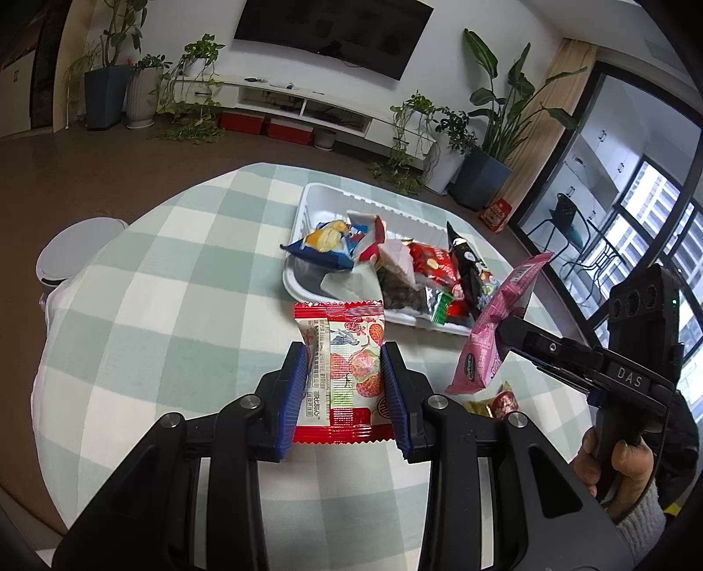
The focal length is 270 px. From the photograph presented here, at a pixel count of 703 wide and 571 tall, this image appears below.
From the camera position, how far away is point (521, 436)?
5.6cm

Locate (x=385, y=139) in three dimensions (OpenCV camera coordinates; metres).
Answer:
(0.347, -1.183, 2.003)

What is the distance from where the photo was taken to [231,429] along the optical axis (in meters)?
0.062

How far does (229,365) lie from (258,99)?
238.0 cm

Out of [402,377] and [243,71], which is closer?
[402,377]

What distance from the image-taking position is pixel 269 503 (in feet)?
0.424

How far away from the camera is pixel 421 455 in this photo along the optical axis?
0.211 feet

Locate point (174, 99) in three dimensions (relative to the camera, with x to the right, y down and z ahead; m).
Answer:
(-1.331, -1.441, 1.452)

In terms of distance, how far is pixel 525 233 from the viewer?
257.5 cm

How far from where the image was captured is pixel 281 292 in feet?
0.858

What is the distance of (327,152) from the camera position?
214.7 centimetres

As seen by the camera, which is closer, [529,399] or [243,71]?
[529,399]

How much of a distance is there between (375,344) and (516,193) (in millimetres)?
2937

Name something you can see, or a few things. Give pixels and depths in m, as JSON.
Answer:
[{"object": "white tray", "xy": [303, 211], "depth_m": 0.317}]

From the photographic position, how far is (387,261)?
0.250 metres

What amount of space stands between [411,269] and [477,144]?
8.374 ft

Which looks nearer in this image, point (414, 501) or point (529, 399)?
point (414, 501)

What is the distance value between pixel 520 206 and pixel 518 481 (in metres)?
3.297
